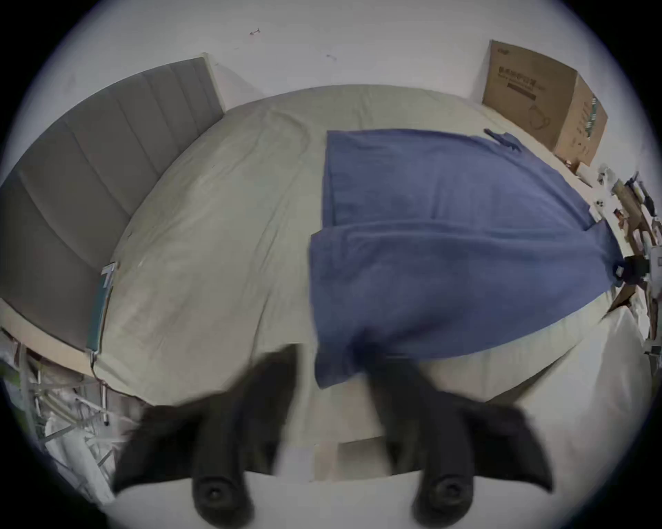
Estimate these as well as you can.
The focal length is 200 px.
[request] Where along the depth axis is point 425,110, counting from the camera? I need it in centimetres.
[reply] 41.3
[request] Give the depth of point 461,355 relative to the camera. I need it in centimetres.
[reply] 11.8
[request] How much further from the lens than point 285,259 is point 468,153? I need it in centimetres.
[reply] 7.9
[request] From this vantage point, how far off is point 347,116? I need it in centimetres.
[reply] 37.5
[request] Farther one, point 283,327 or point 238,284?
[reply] point 238,284
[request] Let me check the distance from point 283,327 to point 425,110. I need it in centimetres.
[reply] 65.4
